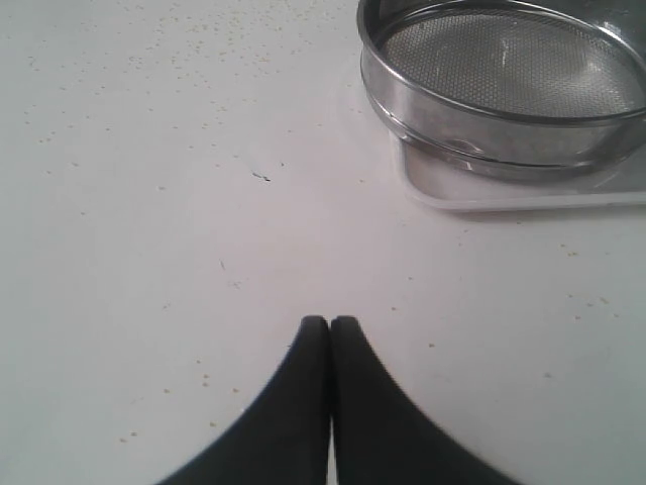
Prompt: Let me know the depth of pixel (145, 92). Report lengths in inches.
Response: Approximately 15.1 in.

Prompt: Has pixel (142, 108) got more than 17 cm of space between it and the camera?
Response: Yes.

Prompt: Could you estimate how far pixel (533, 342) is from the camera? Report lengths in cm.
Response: Approximately 23.5 cm.

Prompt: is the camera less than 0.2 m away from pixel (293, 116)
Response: No.

